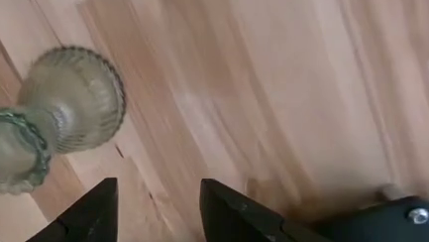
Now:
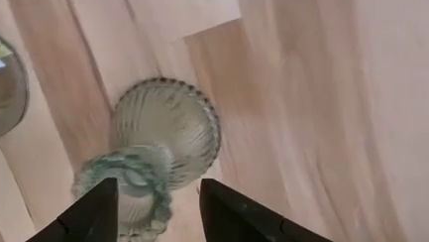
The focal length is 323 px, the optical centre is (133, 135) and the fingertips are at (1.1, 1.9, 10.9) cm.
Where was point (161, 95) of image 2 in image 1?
[63, 63]
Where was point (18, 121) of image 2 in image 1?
out of view
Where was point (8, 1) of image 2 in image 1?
out of view
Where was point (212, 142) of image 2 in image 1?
[117, 100]
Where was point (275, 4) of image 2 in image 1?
out of view
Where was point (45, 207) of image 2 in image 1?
out of view
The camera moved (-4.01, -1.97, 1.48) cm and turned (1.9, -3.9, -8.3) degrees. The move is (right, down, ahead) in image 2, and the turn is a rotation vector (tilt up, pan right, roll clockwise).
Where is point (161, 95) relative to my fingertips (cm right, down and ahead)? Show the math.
Match in image 1: (63, 63)
Lens distortion: small
With the camera's turn undone = (63, 63) rotated by (-1.9, 3.9, 8.3) degrees = (96, 67)
Shift in x = 96 - 161 = -65 px
Pixels from centre = 96 - 133 = -37 px
Depth = (focal length × move right - pixels from centre × move ahead) / shift = (323 × (-4.01) - (-37) × 1.48) / (-65) = (-1295.23 - (-54.76)) / (-65) = -1240.47 / (-65) = 19.1 cm
Right of the camera = (x - centre x) × depth / focal length = (161 - 133) × 19.1 / 323 = 1.7 cm
Down from the camera = (y - centre y) × depth / focal length = (95 - 135) × 19.1 / 323 = -2.4 cm
Offset = (right, down, depth) - fingertips = (1.7, -2.4, 19.1) - (1.1, 1.9, 10.9) = (0.6, -4.3, 8.2) cm
Between the fingers? no
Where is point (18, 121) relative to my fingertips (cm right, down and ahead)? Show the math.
Match in image 1: out of view, so can't triangulate
Depth by eye ≈ 22.6 cm
Right of the camera = (x - centre x) × depth / focal length = (18 - 133) × 22.6 / 323 = -8.0 cm
Down from the camera = (y - centre y) × depth / focal length = (121 - 135) × 22.6 / 323 = -1.0 cm
Offset = (right, down, depth) - fingertips = (-8.0, -1.0, 22.6) - (1.1, 1.9, 10.9) = (-9.1, -2.9, 11.7) cm
Between the fingers? no
